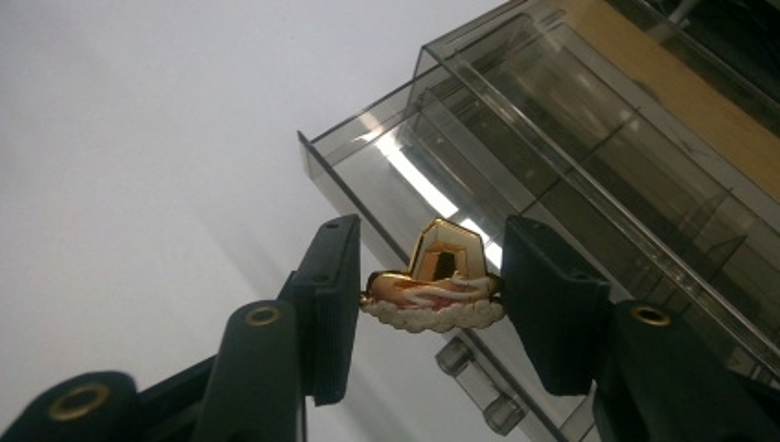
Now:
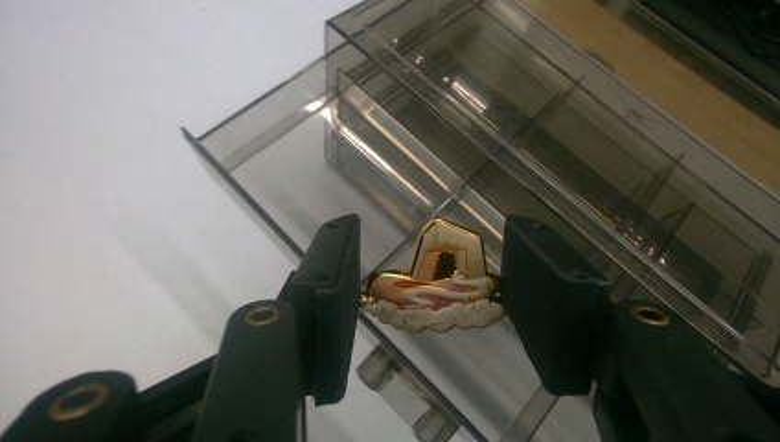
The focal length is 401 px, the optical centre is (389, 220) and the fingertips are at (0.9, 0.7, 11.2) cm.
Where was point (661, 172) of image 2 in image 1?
[714, 200]
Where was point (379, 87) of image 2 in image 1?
[454, 101]
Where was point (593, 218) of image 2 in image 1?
[655, 240]
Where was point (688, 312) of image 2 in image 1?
[737, 329]
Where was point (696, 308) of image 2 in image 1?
[744, 327]
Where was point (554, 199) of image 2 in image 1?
[621, 221]
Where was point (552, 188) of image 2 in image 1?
[619, 210]
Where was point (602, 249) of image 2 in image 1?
[663, 269]
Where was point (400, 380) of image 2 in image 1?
[474, 368]
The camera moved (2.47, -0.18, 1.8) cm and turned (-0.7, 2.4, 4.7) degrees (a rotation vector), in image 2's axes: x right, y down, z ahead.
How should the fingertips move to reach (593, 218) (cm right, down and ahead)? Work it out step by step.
In image 1: (655, 240)
Lens distortion: small
Without the rotation = (655, 240) rotated by (0.7, -2.4, -4.7) degrees = (632, 214)
Disparity in x = 632 - 593 = 39 px
Pixels from centre = 632 - 389 = 243 px
Depth = (focal length · move right - pixels from centre · move ahead) / disparity = (401 · 2.47 - 243 · 1.8) / 39 = (990.47 - 437.4) / 39 = 553.07 / 39 = 14.2 cm
Right of the camera = (x - centre x) · depth / focal length = (593 - 389) · 14.2 / 401 = 7.2 cm
Down from the camera = (y - centre y) · depth / focal length = (218 - 220) · 14.2 / 401 = -0.1 cm
From the fingertips = (right, down, depth) - fingertips = (7.2, -0.1, 14.2) - (0.9, 0.7, 11.2) = (6.3, -0.8, 3.0) cm
Is that point where the fingertips would close? no
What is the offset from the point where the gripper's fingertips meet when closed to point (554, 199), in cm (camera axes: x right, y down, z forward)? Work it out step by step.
In image 1: (621, 221)
Lens distortion: small
Without the rotation = (621, 221) rotated by (0.7, -2.4, -4.7) degrees = (598, 198)
Disparity in x = 598 - 554 = 44 px
Pixels from centre = 598 - 389 = 209 px
Depth = (focal length · move right - pixels from centre · move ahead) / disparity = (401 · 2.47 - 209 · 1.8) / 44 = (990.47 - 376.2) / 44 = 614.27 / 44 = 14.0 cm
Right of the camera = (x - centre x) · depth / focal length = (554 - 389) · 14.0 / 401 = 5.8 cm
Down from the camera = (y - centre y) · depth / focal length = (199 - 220) · 14.0 / 401 = -0.7 cm
From the fingertips = (right, down, depth) - fingertips = (5.8, -0.7, 14.0) - (0.9, 0.7, 11.2) = (4.9, -1.4, 2.8) cm
Is that point where the fingertips would close? no
